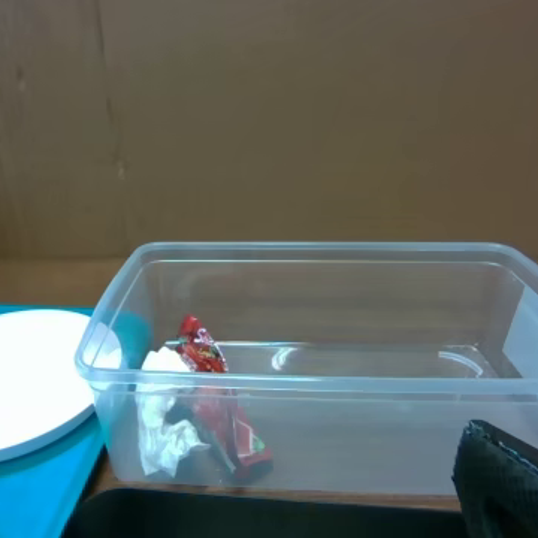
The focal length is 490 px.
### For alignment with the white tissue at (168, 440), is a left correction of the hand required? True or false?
true

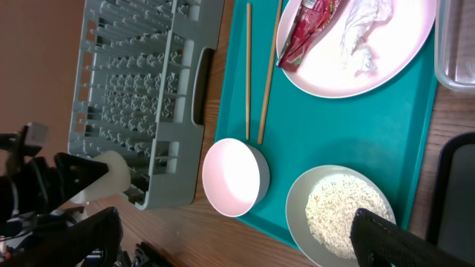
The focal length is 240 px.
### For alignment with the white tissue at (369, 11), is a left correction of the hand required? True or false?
false

